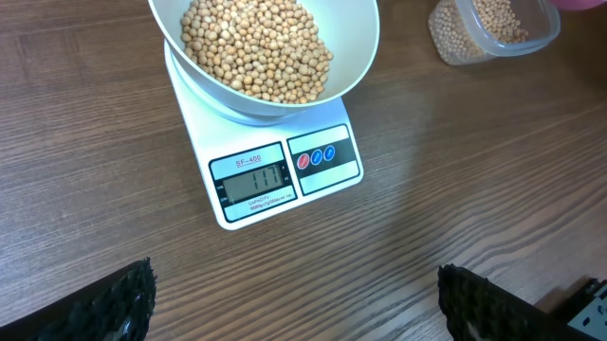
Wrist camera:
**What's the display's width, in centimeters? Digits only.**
2.1

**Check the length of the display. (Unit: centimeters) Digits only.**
5.0

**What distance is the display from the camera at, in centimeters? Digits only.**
26.9

